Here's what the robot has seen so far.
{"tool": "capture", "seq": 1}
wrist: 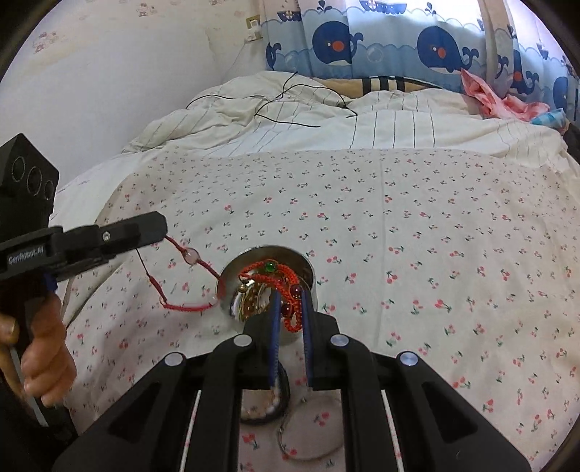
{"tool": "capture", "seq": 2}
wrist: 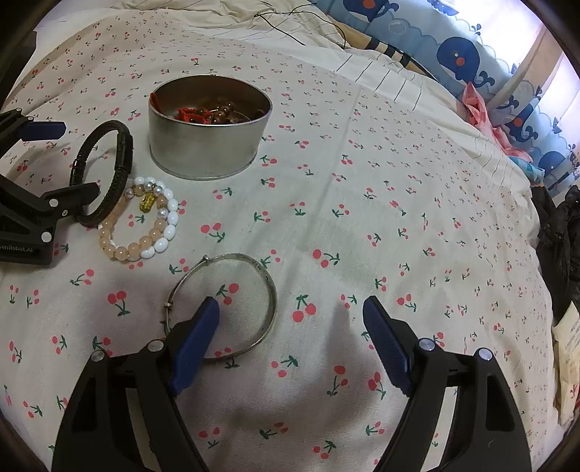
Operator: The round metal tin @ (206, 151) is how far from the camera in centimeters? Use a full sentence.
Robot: The z-distance from the camera to the round metal tin @ (206, 151) is 13.5 cm.
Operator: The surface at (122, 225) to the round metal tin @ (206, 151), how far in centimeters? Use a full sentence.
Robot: In the real scene, the surface at (122, 225) and the round metal tin @ (206, 151) are separated by 7.6 cm, point to point.
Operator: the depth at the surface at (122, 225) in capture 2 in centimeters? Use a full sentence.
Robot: From the lens, the surface at (122, 225) in capture 2 is about 11.9 cm away.
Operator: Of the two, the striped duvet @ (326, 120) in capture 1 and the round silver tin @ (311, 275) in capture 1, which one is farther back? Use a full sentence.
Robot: Between the striped duvet @ (326, 120) in capture 1 and the round silver tin @ (311, 275) in capture 1, the more distant from the lens is the striped duvet.
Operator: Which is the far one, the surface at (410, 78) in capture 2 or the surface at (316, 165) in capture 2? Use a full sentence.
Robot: Ranking the surface at (410, 78) in capture 2 and the surface at (316, 165) in capture 2 by depth, the farther comes out as the surface at (410, 78) in capture 2.
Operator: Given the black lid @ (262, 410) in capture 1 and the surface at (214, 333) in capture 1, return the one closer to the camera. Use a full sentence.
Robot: Measured from the camera, the closer of the black lid @ (262, 410) in capture 1 and the surface at (214, 333) in capture 1 is the black lid @ (262, 410) in capture 1.
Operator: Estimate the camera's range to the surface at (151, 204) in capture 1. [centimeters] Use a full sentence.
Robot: The surface at (151, 204) in capture 1 sits 45.5 cm from the camera.
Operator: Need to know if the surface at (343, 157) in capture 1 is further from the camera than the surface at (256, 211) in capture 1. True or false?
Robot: true
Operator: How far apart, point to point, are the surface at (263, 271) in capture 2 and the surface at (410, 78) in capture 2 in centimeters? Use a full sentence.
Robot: The distance of the surface at (263, 271) in capture 2 from the surface at (410, 78) in capture 2 is about 87.8 cm.
